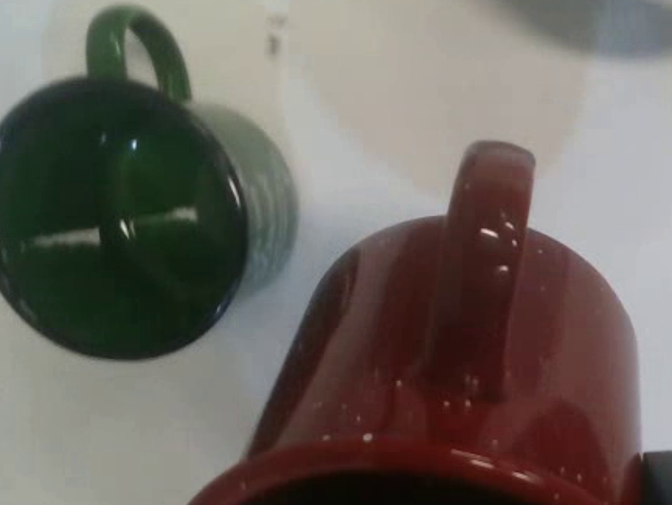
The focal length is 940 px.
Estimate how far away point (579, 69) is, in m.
0.341
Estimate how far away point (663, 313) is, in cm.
35.9
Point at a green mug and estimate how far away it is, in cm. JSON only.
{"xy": [132, 204], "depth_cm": 36.9}
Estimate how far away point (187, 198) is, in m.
0.367
